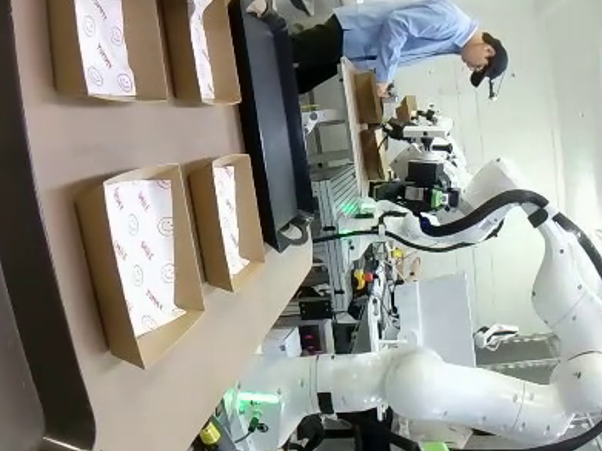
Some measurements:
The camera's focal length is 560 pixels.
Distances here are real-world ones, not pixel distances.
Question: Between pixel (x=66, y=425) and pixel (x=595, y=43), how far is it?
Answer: 411.6 centimeters

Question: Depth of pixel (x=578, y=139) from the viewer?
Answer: 401.4 centimeters

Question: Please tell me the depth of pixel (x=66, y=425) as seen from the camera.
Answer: 31.7 centimeters

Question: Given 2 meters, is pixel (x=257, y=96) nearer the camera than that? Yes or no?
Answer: Yes

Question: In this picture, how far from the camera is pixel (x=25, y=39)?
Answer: 33.5 centimeters

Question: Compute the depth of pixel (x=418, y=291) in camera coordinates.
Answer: 274.2 centimeters

